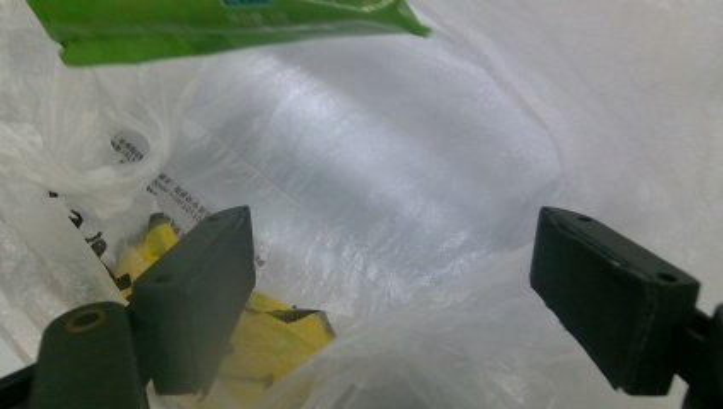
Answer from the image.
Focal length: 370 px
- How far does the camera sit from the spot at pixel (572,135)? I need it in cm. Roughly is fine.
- about 19 centimeters
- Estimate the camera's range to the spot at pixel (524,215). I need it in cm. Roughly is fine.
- about 17 centimeters
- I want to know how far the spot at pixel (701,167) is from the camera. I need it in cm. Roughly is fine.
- about 18 centimeters
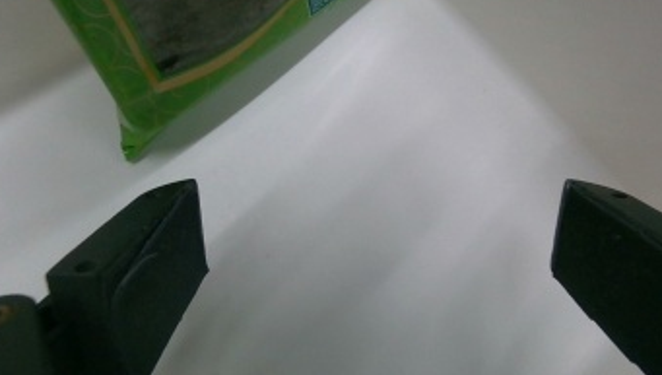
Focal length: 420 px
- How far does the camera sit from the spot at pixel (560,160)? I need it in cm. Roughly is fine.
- about 15 centimeters
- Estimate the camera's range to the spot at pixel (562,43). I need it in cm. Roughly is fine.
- about 13 centimeters
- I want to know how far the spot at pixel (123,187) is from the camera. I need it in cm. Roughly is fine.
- about 13 centimeters
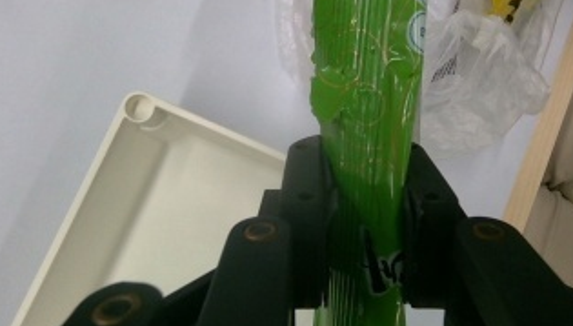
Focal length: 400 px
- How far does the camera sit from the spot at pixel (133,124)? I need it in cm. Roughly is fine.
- about 25 centimeters
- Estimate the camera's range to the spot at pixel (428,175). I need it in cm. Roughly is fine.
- about 9 centimeters
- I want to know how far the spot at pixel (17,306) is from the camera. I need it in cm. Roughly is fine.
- about 31 centimeters
